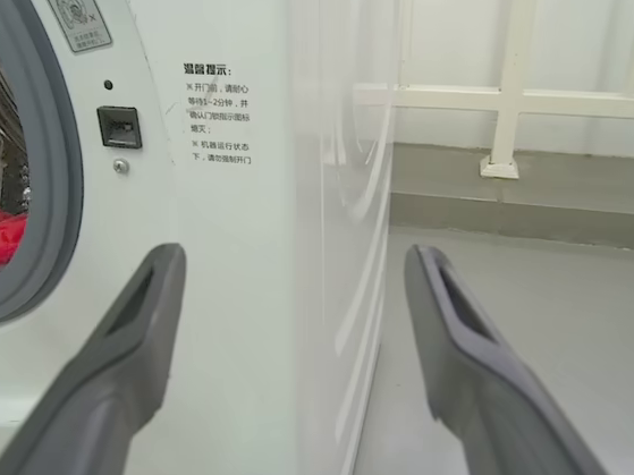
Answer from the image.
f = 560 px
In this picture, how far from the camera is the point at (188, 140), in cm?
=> 24.8 centimetres
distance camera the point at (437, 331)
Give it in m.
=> 0.091 metres
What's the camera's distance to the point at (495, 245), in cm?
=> 105.9 centimetres
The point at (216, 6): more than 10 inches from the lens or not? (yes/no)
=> no
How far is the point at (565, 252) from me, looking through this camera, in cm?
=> 103.9 centimetres
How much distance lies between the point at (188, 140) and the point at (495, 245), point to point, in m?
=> 0.900 metres
